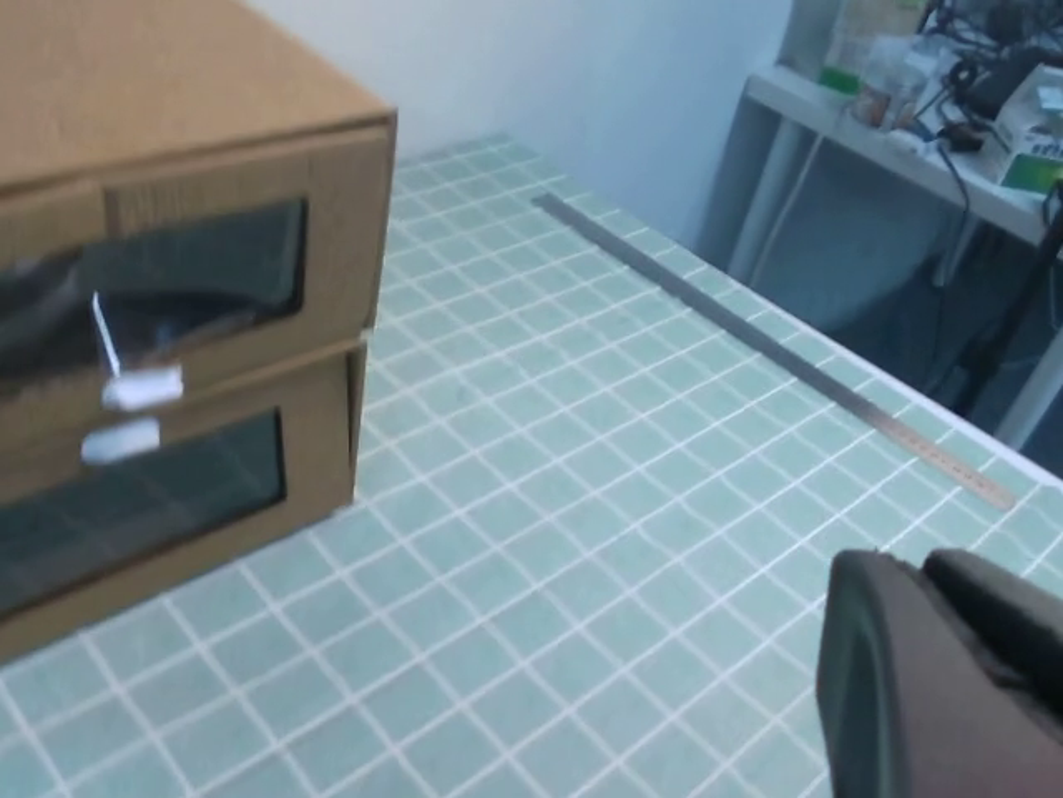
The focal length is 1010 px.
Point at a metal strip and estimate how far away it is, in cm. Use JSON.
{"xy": [781, 348], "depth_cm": 86.7}
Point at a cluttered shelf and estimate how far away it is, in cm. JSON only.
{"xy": [929, 117], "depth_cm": 128.0}
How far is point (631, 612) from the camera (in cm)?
63.4
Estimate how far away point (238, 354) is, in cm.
50.5
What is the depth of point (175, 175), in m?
0.42
